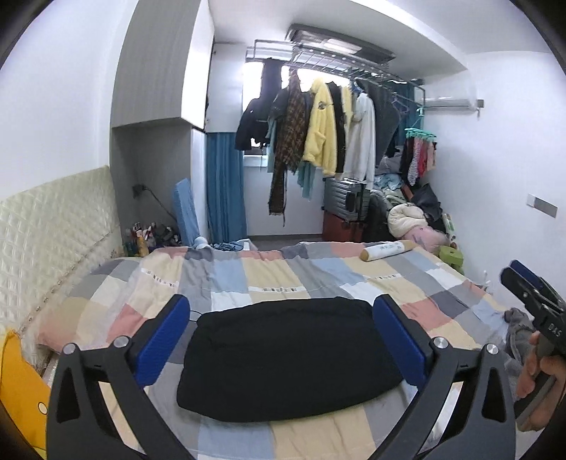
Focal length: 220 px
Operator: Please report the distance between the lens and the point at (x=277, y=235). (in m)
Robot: That's 2.62 metres.
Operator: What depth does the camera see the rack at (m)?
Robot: About 1.34 metres.
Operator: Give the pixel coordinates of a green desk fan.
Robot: I'd need a view that shows the green desk fan, and this one doesn't.
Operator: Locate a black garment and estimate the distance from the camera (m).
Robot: (x=286, y=357), 0.39 metres
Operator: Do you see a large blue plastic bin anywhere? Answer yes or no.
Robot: No
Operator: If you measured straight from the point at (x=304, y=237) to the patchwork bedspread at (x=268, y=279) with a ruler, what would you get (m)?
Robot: Roughly 1.83 metres in a straight line.
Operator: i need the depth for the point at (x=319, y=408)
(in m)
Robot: Maybe 0.33 metres.
